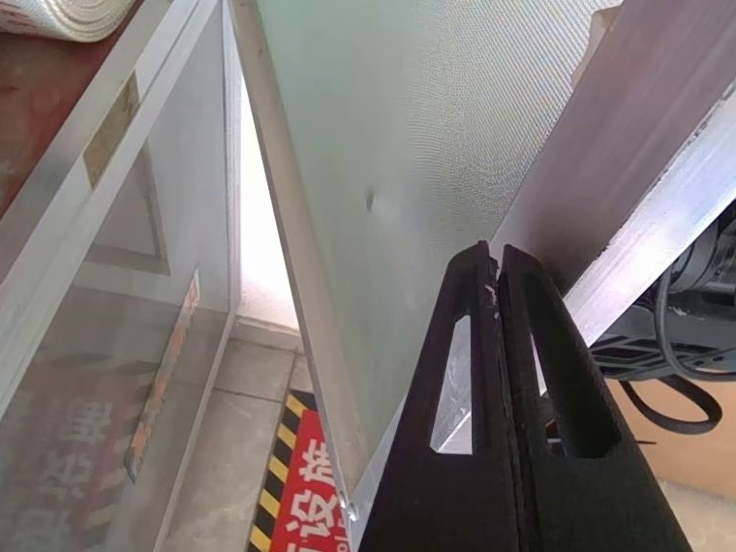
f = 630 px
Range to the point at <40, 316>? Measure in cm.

44.4 cm

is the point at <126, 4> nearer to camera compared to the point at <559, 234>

No

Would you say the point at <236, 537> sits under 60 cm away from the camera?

No

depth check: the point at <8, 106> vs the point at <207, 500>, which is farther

The point at <207, 500>

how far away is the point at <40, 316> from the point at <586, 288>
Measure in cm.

41.3 cm

